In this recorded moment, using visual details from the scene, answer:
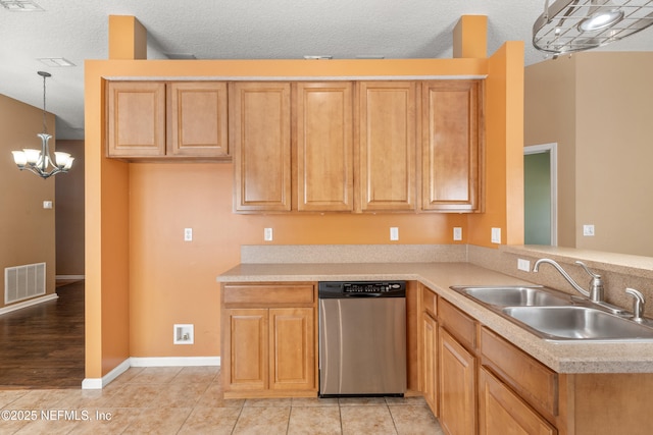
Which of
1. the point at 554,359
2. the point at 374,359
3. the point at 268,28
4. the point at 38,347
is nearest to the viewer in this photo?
the point at 554,359

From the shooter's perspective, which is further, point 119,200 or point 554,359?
point 119,200

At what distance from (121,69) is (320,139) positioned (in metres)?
1.68

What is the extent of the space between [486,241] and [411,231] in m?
0.63

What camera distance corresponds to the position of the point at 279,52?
3.55 m

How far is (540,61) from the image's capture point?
3.92 metres

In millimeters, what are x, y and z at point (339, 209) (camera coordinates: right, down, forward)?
(103, -66, 2939)

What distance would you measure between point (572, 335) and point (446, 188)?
58.2 inches

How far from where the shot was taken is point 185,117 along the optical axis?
115 inches

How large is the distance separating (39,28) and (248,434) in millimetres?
3617

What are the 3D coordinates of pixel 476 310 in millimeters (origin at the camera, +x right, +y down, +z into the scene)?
(687, 424, 1669)

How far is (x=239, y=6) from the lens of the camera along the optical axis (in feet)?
9.14

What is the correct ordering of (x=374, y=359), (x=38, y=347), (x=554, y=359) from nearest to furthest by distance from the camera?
1. (x=554, y=359)
2. (x=374, y=359)
3. (x=38, y=347)

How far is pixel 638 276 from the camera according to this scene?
1.53 m

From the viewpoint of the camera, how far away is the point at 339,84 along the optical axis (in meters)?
2.94

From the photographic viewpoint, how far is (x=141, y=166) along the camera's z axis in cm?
333

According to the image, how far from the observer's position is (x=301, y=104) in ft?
9.62

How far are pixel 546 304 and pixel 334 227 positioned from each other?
1.78 m

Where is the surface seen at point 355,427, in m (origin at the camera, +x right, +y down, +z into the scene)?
(0.19, 1.36, 2.36)

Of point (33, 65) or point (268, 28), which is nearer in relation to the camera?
point (268, 28)

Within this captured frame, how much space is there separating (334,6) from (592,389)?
9.23 ft

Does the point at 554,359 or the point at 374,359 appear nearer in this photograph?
the point at 554,359

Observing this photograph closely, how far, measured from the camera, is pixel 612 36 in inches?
58.7
